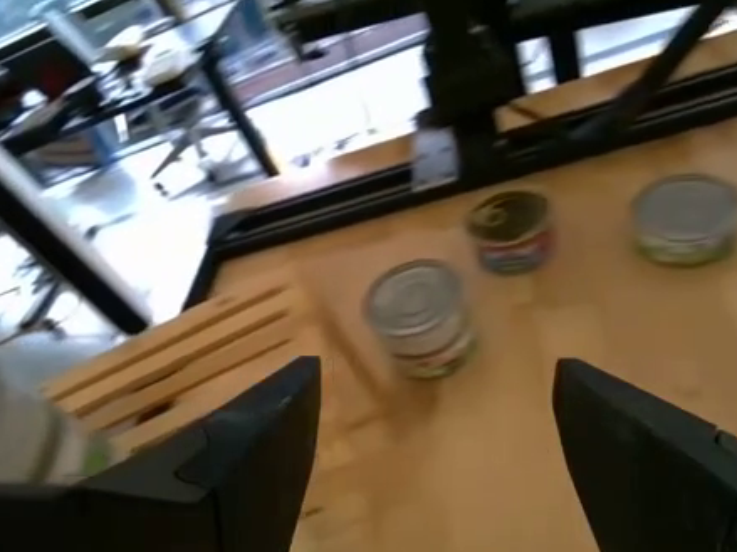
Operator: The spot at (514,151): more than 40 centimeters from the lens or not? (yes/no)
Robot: yes
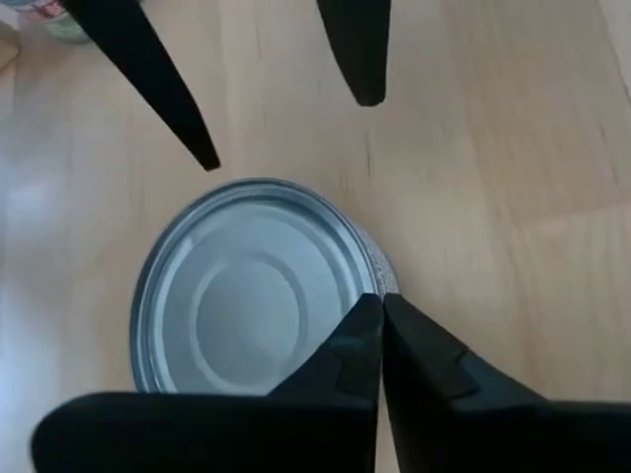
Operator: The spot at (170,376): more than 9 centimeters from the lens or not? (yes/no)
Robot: yes
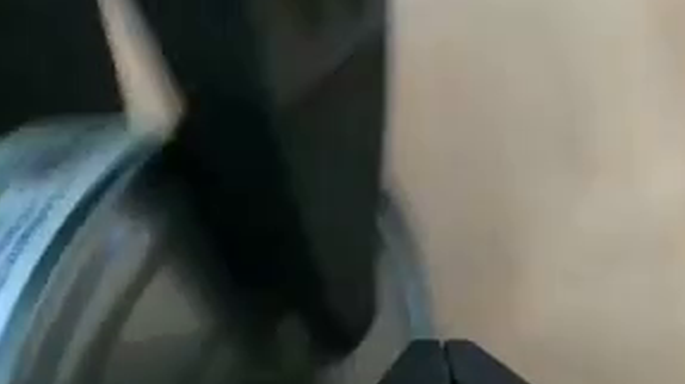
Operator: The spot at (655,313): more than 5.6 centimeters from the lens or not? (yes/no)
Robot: yes
